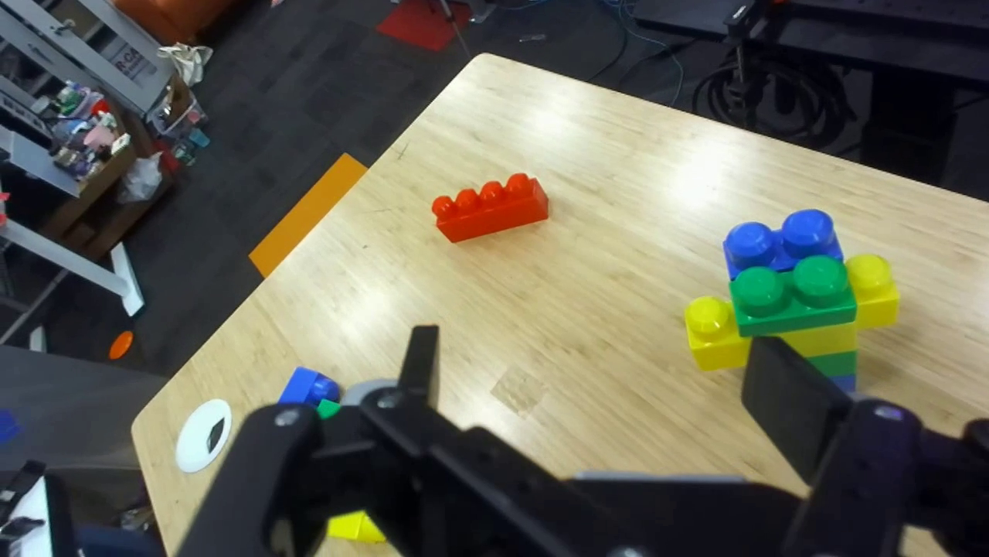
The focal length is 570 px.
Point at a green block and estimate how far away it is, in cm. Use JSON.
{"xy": [801, 299], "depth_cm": 32.4}
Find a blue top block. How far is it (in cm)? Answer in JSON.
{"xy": [757, 246], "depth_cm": 34.3}
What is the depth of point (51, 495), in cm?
77.3
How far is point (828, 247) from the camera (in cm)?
33.5
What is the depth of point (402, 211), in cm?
78.3
